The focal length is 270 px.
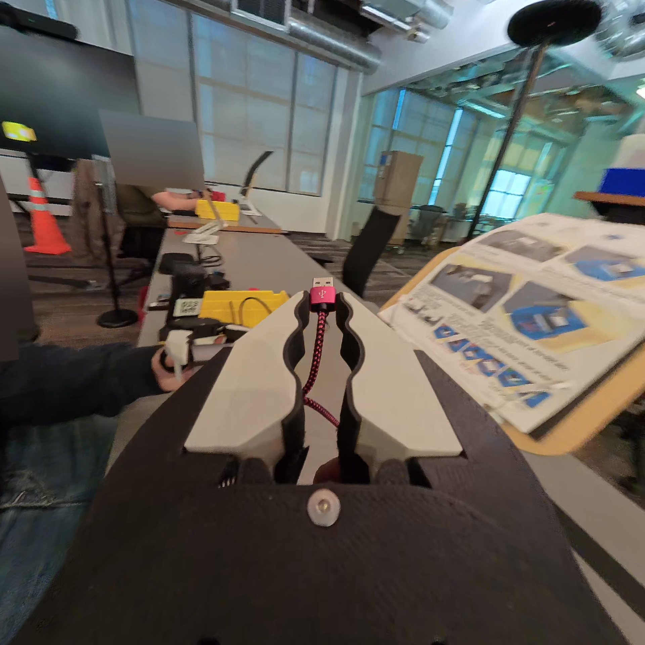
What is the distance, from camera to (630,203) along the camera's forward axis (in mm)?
1121

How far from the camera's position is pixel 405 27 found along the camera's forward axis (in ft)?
10.36

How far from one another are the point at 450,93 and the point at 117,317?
6010mm

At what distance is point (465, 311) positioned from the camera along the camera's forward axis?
0.43 meters

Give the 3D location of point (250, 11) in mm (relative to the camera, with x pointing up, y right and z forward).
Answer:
(3711, -856, 3230)

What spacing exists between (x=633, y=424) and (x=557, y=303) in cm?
175.3

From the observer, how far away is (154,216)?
202.8 centimetres

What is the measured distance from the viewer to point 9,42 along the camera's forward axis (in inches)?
92.18

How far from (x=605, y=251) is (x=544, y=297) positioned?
12.4 centimetres

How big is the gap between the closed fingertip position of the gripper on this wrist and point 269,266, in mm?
1218

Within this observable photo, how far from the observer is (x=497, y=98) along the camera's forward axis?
15.858 ft

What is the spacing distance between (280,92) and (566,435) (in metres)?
5.74

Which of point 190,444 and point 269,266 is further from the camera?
point 269,266

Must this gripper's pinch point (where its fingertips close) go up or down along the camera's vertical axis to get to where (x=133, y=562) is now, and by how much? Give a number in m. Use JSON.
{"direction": "down", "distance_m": 0.053}

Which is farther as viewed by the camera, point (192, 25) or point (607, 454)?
point (192, 25)

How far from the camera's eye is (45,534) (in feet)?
1.06

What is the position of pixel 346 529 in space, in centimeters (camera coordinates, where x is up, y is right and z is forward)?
(-3.6, 0.4, 4.7)

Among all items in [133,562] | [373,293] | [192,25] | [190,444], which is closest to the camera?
[133,562]

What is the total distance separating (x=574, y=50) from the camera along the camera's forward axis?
99.78 inches

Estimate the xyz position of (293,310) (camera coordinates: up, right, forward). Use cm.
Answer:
(0.5, -1.2, 11.5)

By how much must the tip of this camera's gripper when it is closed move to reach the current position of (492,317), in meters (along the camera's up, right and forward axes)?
(-0.008, 0.254, 0.252)

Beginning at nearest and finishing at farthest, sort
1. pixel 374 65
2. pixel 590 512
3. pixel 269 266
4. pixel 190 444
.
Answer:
pixel 190 444 < pixel 590 512 < pixel 269 266 < pixel 374 65

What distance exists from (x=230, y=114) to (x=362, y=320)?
5.53 meters

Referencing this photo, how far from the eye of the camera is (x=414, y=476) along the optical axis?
6.1cm

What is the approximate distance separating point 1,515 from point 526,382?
64.4cm

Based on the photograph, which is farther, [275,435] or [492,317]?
[492,317]

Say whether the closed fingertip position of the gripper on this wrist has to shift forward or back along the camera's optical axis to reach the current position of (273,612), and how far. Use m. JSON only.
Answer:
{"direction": "back", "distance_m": 0.114}
